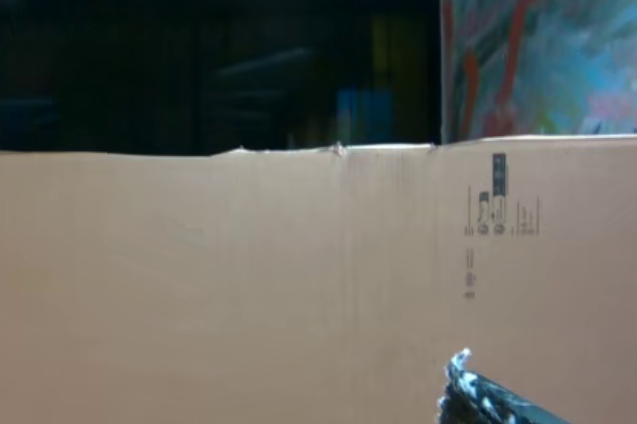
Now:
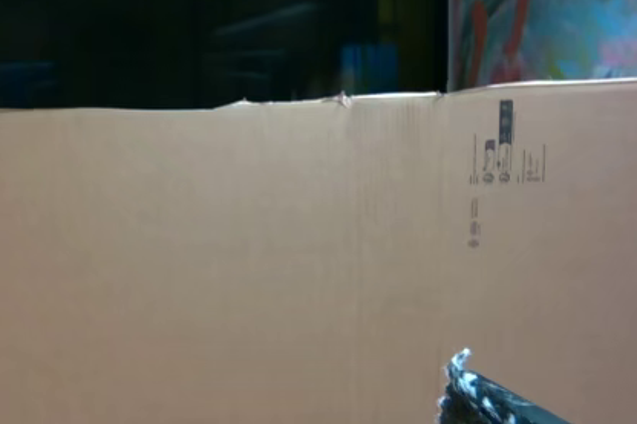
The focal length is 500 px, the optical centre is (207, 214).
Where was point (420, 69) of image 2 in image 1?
[414, 114]
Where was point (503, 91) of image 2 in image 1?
[496, 144]
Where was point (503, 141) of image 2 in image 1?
[496, 193]
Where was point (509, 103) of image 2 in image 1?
[502, 156]
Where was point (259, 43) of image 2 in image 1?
[257, 86]
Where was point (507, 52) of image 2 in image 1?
[499, 102]
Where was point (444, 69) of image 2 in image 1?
[438, 115]
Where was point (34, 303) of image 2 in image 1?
[25, 347]
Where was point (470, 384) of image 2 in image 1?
on the gripper
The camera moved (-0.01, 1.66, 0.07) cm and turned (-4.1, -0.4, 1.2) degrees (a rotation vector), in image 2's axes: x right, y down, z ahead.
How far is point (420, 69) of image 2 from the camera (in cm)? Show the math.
Match in image 1: (414, 114)
Lens distortion: small
With the camera's turn undone = (414, 114) rotated by (4.1, 0.4, -1.2) degrees = (419, 71)
Disparity in y = 71 − 69 = 2 px, too small to triangulate
Depth ≈ 249.2 cm
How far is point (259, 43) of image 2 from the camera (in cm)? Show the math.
Match in image 1: (257, 86)
Lens distortion: small
With the camera's turn undone = (257, 86) rotated by (4.1, 0.4, -1.2) degrees = (259, 46)
Disparity in y = 46 − 43 = 3 px, too small to triangulate
Depth ≈ 252.7 cm
